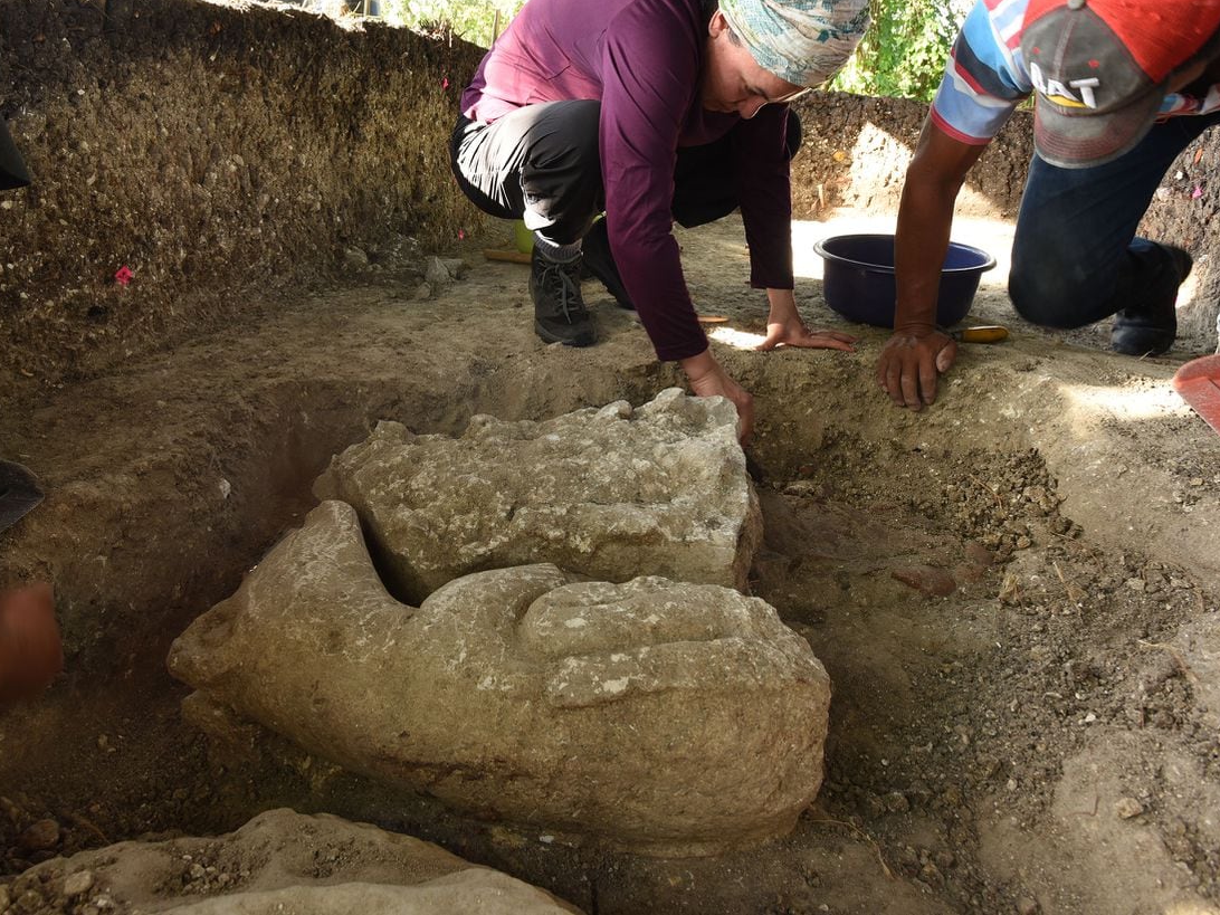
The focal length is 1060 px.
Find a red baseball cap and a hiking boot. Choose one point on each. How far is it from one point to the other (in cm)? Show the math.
Red baseball cap: pixel (1121, 27), depth ≈ 111.1 cm
Hiking boot: pixel (1152, 315), depth ≈ 175.9 cm
Difference across the image ≈ 52.7 cm
Depth difference = 175.9 − 111.1 = 64.8 cm
Total distance = √(difference across the image² + depth difference²) = √(52.7² + 64.8²) = 83.5 cm
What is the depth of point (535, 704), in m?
0.899
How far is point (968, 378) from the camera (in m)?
1.550
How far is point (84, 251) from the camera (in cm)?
155.4
